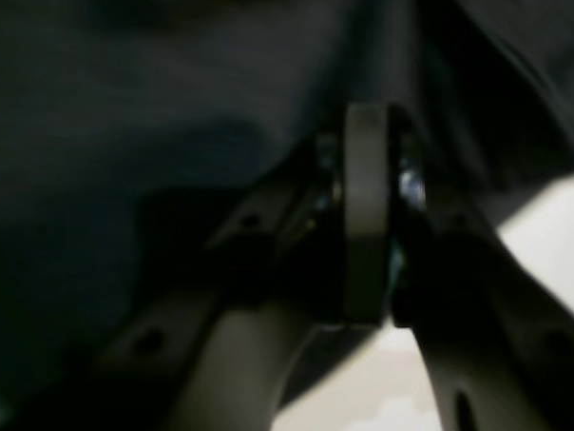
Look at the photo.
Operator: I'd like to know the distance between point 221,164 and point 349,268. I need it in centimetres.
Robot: 7.1cm
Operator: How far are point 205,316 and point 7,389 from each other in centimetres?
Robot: 12.8cm
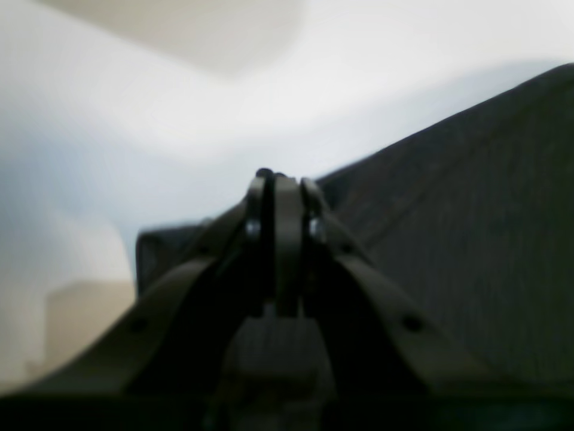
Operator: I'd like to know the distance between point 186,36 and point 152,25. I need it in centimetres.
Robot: 2.1cm
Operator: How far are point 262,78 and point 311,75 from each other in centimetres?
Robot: 3.0cm
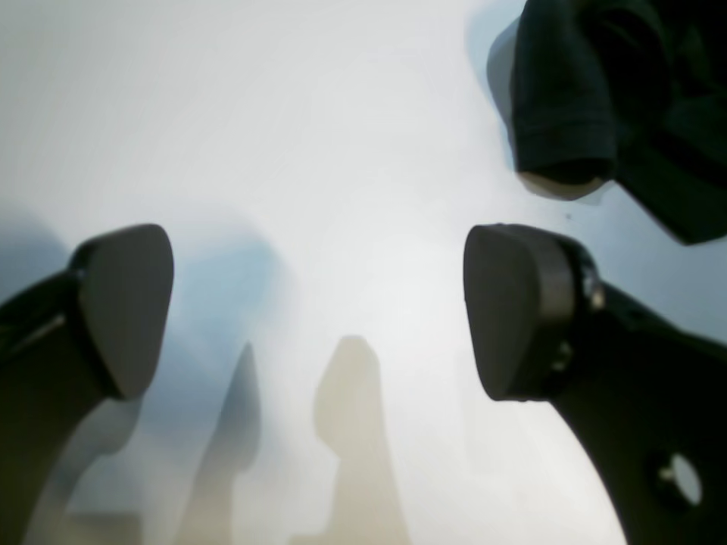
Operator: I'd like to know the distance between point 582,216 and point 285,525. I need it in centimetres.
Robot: 19.3cm
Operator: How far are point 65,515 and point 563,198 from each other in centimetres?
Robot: 25.6cm
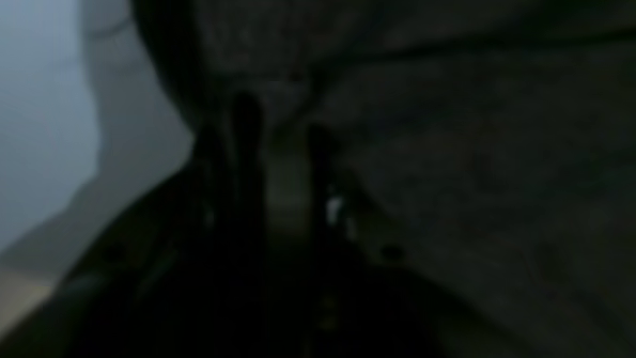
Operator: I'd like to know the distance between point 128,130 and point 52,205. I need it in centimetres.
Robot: 2.3cm
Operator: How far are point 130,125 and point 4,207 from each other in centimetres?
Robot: 3.1cm
